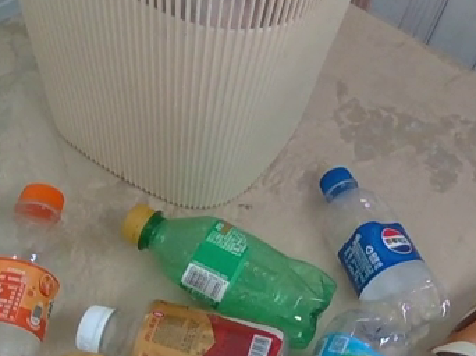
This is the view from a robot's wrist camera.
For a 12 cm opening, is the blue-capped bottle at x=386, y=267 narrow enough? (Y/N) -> Y
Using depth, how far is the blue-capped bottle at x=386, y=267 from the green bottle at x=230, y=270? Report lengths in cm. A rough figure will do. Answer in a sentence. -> Measured in 3D, the distance from the blue-capped bottle at x=386, y=267 to the green bottle at x=230, y=270 is 12 cm.
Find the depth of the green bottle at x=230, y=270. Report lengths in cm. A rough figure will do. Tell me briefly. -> The green bottle at x=230, y=270 sits 37 cm from the camera.
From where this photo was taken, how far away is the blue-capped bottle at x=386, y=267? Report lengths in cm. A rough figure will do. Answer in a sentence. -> The distance between the camera and the blue-capped bottle at x=386, y=267 comes out to 41 cm.
